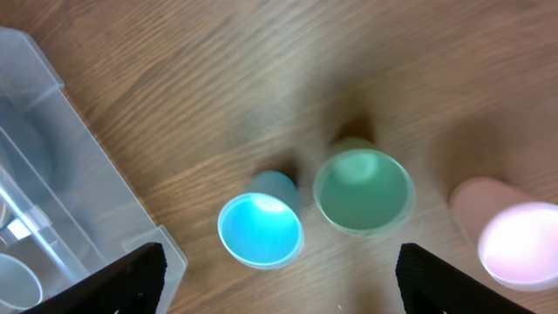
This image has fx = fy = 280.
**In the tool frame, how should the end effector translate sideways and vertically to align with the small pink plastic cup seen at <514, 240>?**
20.9 centimeters right; 9.9 centimeters down

